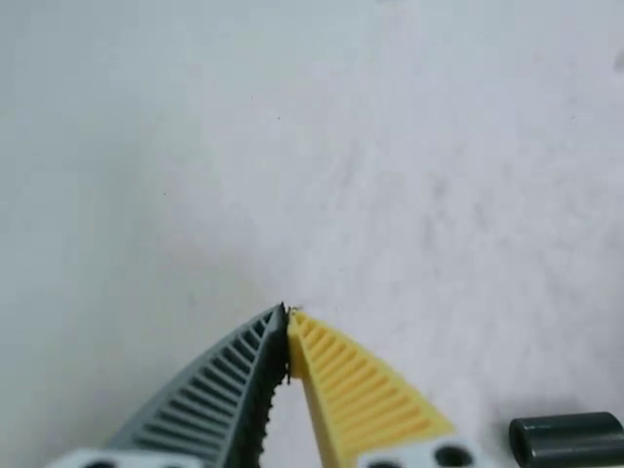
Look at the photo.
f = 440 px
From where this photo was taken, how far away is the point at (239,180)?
Along the camera's viewing axis, the point at (239,180) is 21.0 cm out.
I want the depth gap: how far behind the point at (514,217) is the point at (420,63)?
The front-to-back separation from the point at (514,217) back to the point at (420,63) is 3.4 cm.
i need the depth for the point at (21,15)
Measured from the camera, the point at (21,15) is 27.2 cm away.
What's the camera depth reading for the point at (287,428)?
The image puts the point at (287,428) at a depth of 16.7 cm.
